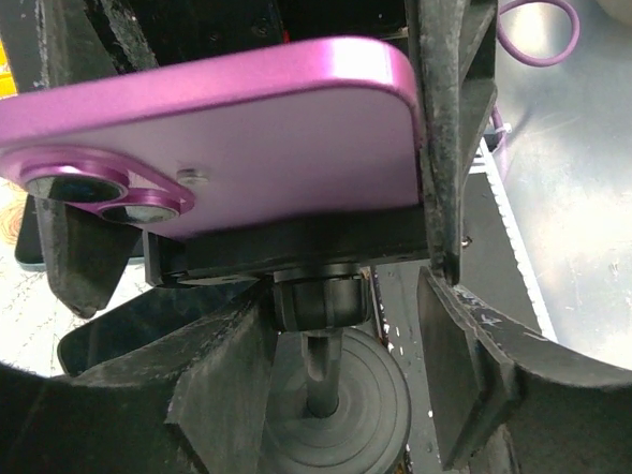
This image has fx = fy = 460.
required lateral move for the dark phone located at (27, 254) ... left
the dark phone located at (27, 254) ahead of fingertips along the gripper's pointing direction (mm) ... 107
